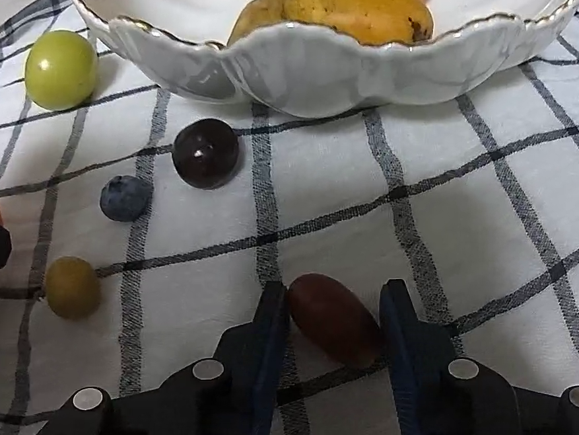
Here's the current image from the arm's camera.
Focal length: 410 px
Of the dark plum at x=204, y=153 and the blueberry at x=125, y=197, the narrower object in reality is the blueberry.
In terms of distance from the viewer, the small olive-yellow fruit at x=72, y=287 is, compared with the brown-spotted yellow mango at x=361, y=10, closer.
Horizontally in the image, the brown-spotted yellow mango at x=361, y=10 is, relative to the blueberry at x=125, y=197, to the right.
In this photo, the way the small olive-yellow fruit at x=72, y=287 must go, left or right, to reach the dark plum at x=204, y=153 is right.
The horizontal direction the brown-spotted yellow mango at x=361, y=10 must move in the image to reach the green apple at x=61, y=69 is left.
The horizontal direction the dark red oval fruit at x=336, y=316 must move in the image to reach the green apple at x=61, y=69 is left.
